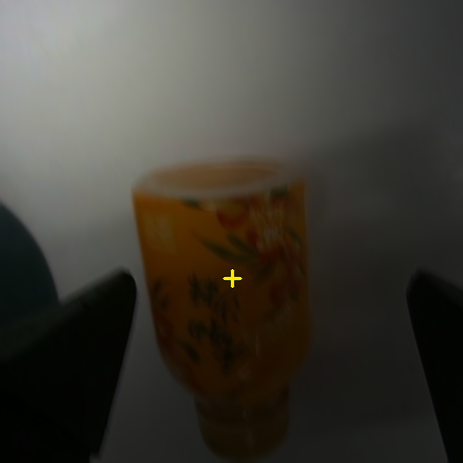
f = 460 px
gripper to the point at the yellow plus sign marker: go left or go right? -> Left.
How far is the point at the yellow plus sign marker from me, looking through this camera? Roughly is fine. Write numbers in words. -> Fourteen centimetres.
